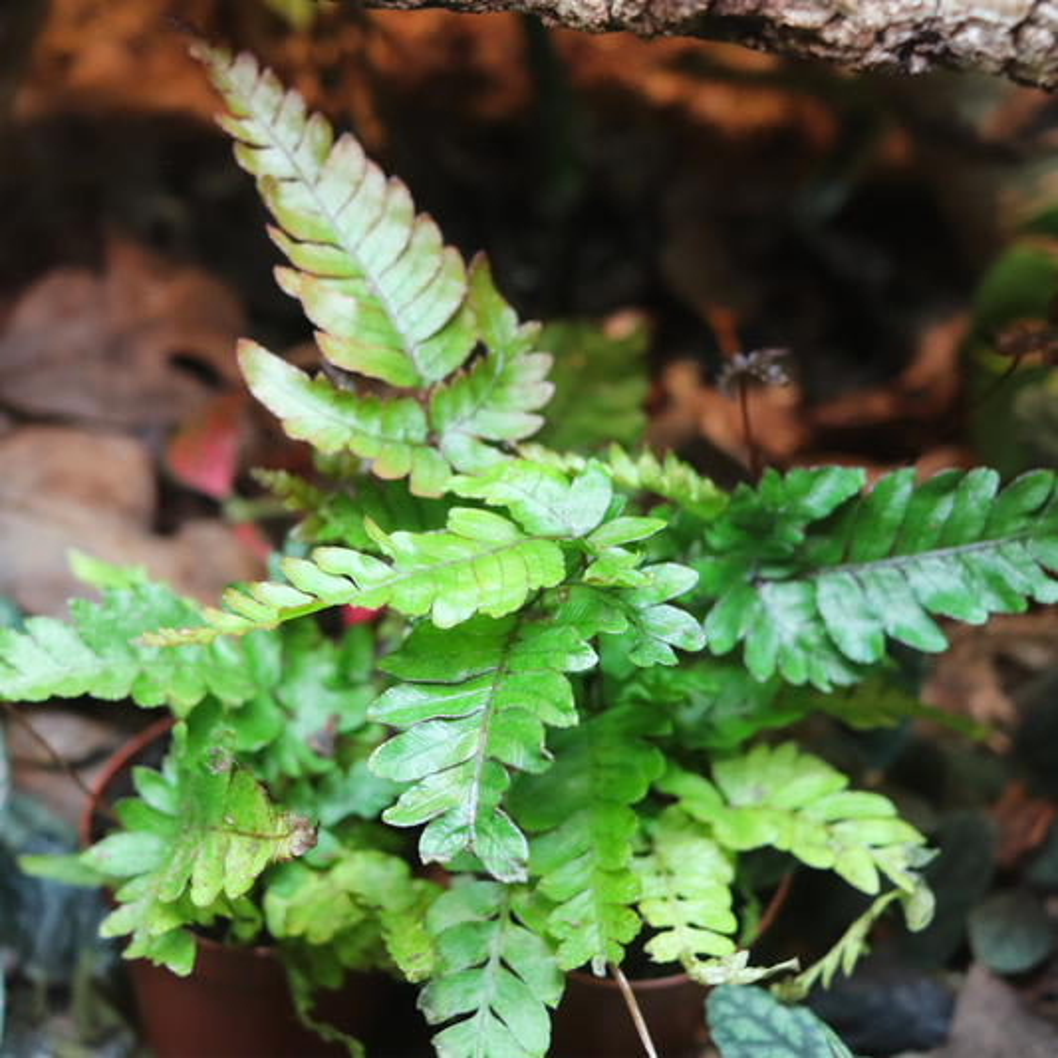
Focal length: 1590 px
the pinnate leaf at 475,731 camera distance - 33.2 centimetres
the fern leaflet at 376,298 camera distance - 38.5 centimetres
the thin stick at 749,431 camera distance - 40.8 centimetres
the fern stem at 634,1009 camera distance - 34.1 centimetres
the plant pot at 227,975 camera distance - 38.9 centimetres
